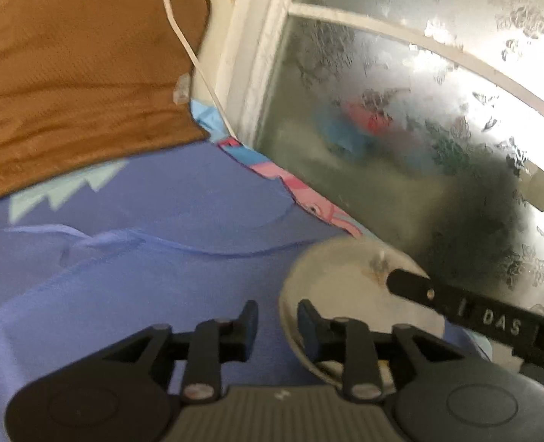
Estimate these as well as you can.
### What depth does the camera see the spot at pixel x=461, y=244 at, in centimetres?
35 centimetres from the camera.

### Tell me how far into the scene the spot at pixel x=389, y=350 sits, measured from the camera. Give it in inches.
Estimated at 3 inches.

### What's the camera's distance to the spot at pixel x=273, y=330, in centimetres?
About 18 centimetres.

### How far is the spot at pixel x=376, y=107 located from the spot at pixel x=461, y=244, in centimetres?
Roughly 24 centimetres.

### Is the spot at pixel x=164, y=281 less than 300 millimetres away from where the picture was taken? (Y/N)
Y

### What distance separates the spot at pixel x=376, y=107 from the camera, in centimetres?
Roughly 38 centimetres from the viewpoint.

